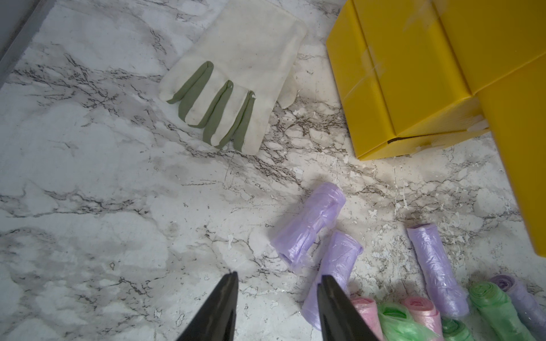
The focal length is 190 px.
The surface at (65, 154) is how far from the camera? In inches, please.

approx. 8.1 in

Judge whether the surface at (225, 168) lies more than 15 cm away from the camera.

yep

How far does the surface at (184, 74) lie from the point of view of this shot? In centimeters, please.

approx. 24.9 cm

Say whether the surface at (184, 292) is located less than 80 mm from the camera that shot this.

nope

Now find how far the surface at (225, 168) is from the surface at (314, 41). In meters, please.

approx. 0.262 m

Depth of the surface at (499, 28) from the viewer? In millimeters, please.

approx. 134 mm

